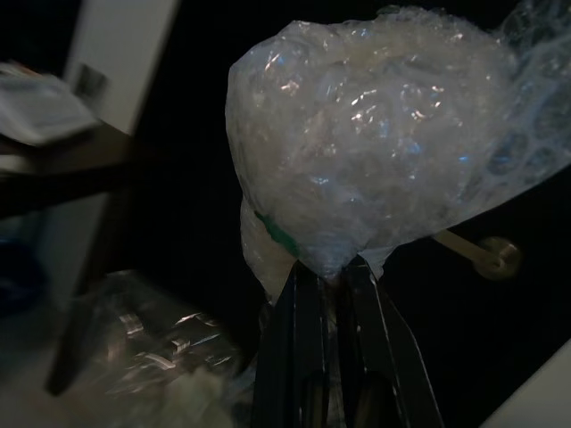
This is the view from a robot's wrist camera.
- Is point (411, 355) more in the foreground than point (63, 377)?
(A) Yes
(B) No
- (A)
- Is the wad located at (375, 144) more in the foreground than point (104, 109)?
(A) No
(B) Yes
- (B)
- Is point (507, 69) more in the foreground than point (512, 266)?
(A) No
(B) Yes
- (B)
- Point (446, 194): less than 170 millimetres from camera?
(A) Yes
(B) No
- (A)
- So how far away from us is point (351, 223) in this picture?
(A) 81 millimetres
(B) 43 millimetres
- (A)
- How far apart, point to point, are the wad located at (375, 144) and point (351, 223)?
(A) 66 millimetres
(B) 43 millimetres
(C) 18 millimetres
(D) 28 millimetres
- (C)
